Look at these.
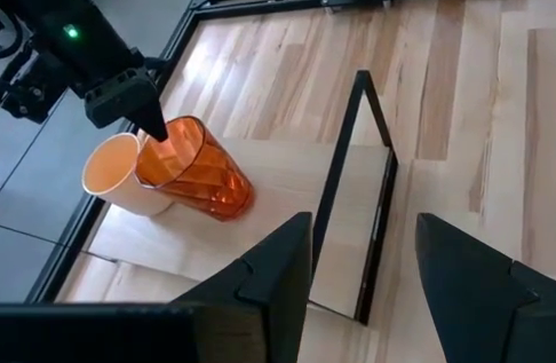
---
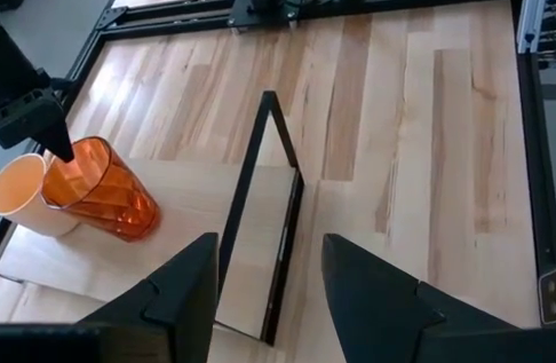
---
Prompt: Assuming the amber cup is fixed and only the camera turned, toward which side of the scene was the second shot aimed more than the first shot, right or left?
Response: right

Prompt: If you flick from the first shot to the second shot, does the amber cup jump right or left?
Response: left

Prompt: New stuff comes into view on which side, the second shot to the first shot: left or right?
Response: left

